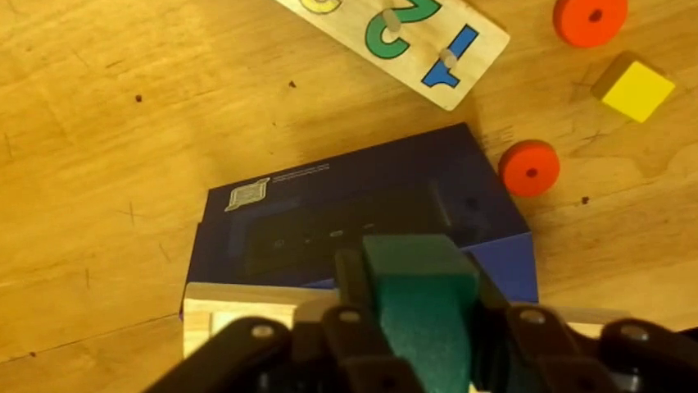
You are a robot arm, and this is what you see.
Checking: how far is the spot at pixel (671, 147) from my camera right now?
40.1 centimetres.

Between the spot at pixel (464, 189) and the green rectangular block at (427, 317), which is at greater depth?
The spot at pixel (464, 189).

Distance between the spot at pixel (473, 99) and the green rectangular block at (427, 317) please
25.3 centimetres.

